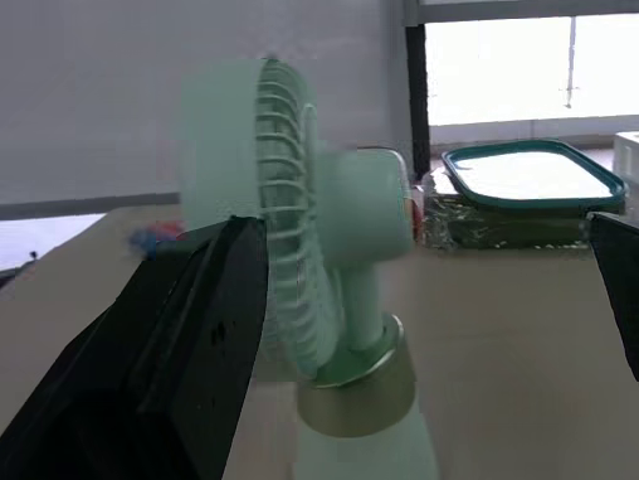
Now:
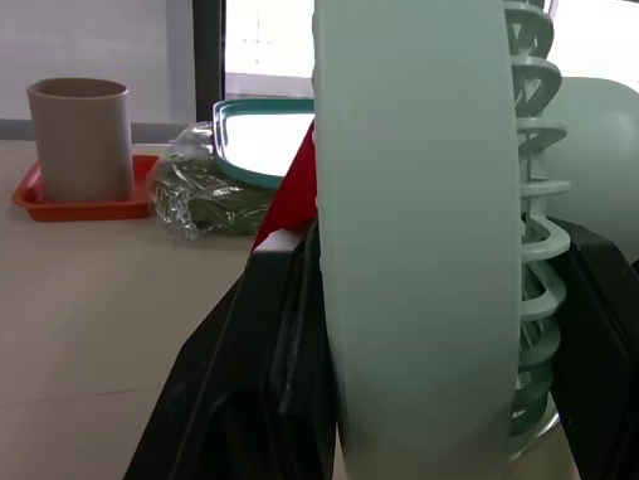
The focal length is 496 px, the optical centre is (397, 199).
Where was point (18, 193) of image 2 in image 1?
hidden
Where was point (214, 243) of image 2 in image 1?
[465, 254]
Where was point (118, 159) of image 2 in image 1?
hidden
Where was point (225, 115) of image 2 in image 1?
[452, 161]
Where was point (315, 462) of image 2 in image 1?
on the gripper
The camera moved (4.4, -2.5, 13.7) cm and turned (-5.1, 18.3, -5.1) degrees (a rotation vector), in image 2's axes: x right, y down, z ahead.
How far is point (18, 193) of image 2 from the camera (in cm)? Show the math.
Same point in image 1: hidden, so can't triangulate
Depth by eye ~ 39.0 cm
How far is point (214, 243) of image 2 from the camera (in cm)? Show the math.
Same point in image 1: (465, 254)
Lens distortion: small
With the camera's turn undone = (465, 254) rotated by (5.1, -18.3, 5.1) degrees = (302, 208)
Parallax in x = 302 - 214 = 88 px
Pixels from centre = 302 - 397 = -95 px
Depth = (focal length * move right - pixels from centre * move ahead) / parallax = (496 * 4.4 - (-95) * 13.7) / 88 = (2182.4 - (-1301.5)) / 88 = 3483.9 / 88 = 39.6 cm
